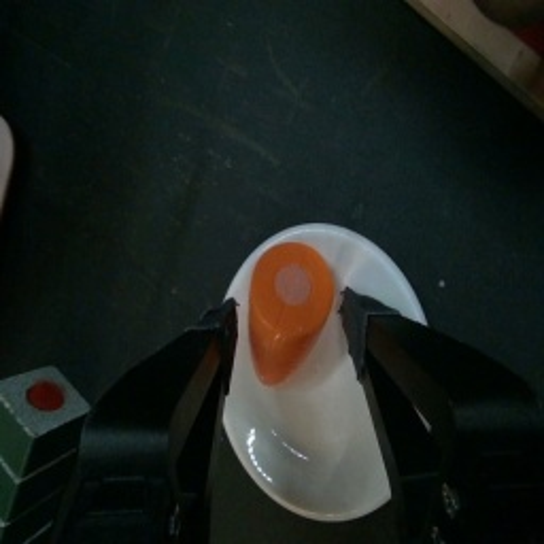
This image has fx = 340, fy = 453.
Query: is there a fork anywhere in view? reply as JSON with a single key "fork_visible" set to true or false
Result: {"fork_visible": false}
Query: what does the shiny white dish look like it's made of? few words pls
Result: Glazed ceramic or glossy plastic
Query: What is the distance between the camera and the point at (x=211, y=200), in cm? Number only.
Result: 17.4
Query: what is distance of the small white plate seen at (x=319, y=436) to the camera
(Unit: cm) Number only.
Result: 15.0
Query: How far from the small white plate seen at (x=319, y=436) is the point at (x=428, y=181), in cm? Number only.
Result: 9.5
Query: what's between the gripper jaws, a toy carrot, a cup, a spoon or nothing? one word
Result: carrot
